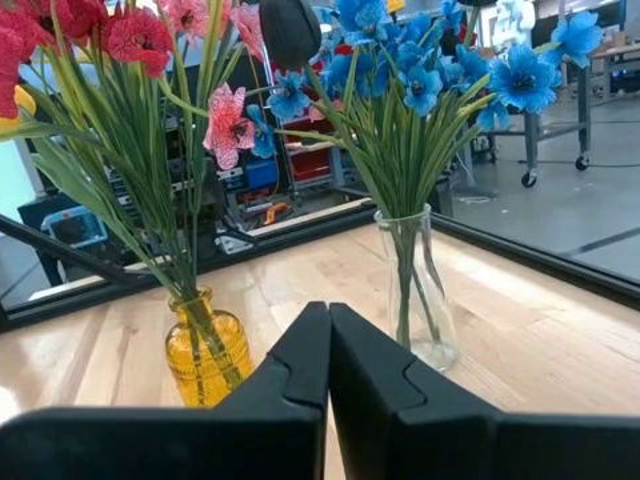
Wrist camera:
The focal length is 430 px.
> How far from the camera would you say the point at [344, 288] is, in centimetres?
57.9
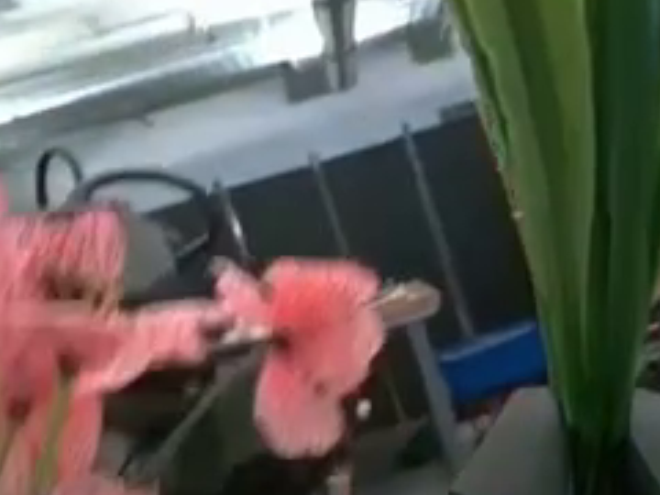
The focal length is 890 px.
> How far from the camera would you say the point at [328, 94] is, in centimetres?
438.9
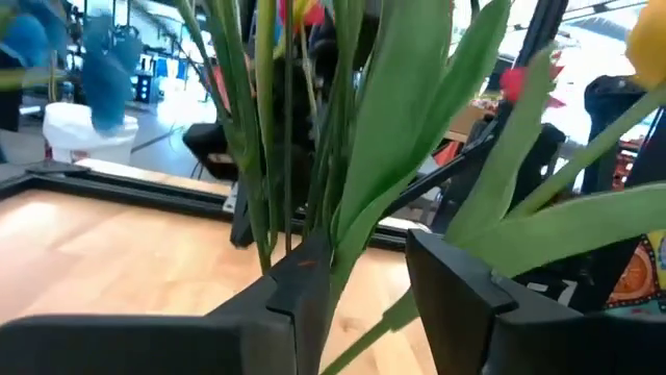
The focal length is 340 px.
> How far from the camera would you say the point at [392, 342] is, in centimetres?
37.7
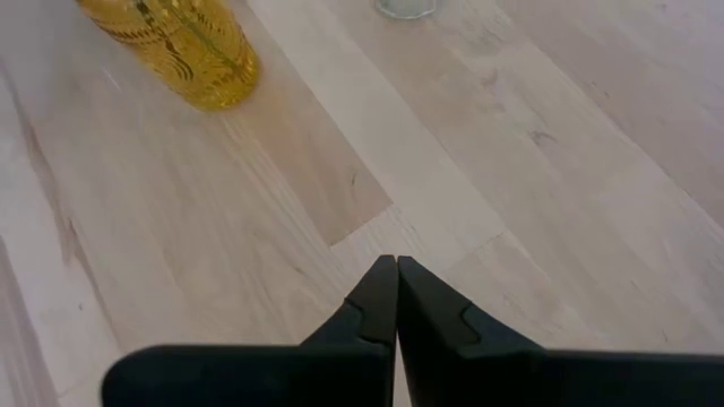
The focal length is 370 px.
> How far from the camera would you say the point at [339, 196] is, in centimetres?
23.3
